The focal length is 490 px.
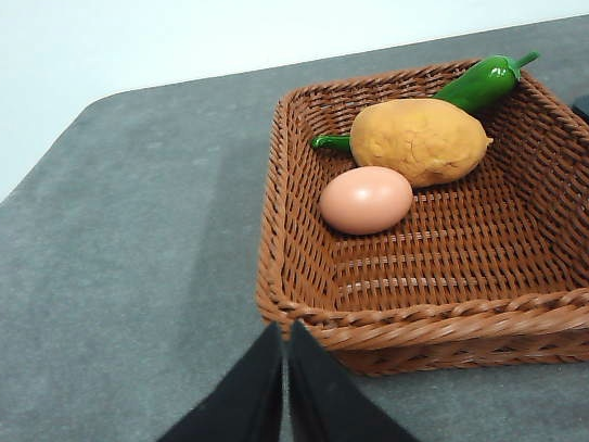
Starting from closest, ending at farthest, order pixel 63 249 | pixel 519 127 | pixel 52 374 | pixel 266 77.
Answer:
pixel 52 374 < pixel 519 127 < pixel 63 249 < pixel 266 77

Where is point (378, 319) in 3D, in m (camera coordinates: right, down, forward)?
(0.033, 0.039, 0.195)

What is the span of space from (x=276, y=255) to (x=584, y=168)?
185 millimetres

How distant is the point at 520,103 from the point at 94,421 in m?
0.34

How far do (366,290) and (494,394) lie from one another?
0.08m

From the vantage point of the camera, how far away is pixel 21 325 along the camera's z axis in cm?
32.1

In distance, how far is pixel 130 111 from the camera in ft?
2.15

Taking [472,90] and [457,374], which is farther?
[472,90]

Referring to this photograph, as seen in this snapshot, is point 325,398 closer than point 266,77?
Yes

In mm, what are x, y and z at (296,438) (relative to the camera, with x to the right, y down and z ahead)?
(0, 49, 113)

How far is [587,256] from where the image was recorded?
0.26 m

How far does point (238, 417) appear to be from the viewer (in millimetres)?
80

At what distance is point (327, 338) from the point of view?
0.634 ft

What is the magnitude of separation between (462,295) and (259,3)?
52.8cm

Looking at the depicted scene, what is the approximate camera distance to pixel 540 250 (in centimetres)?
29.1

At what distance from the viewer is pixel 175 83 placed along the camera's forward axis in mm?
709

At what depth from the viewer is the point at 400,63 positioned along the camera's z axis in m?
0.64

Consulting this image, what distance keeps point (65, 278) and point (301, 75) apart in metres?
0.42

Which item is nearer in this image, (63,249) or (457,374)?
(457,374)

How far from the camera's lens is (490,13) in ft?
2.23

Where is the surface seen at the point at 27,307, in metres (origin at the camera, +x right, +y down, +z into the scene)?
(-0.181, 0.059, 0.334)

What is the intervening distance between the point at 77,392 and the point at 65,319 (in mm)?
66

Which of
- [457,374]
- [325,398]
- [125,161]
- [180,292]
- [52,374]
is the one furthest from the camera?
[125,161]
